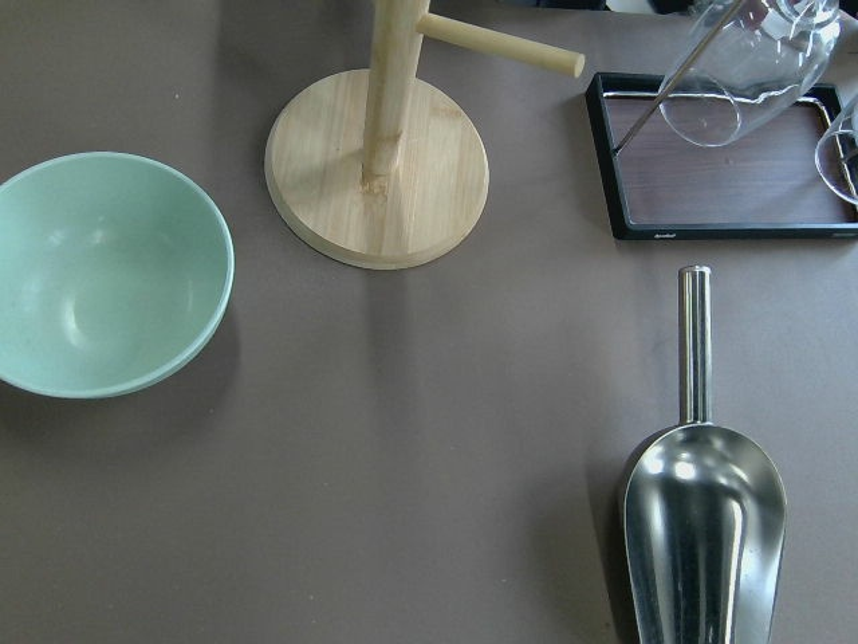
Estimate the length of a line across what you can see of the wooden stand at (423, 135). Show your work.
True size ≈ 12.6 cm
Edges: (337, 75), (486, 179)
Size in the image = √((486 − 337)² + (179 − 75)²) = 182 px
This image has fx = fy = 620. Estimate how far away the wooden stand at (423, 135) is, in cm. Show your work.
Distance = focal length × true size / size in the image = 620 × 12.6 / 182 = 42.9 cm
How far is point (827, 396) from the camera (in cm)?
42.0
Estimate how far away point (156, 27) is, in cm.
43.0
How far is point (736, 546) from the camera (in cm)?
34.6
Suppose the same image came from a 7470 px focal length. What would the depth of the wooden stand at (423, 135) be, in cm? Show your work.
Distance = focal length × true size / size in the image = 7470 × 12.6 / 182 = 517.2 cm
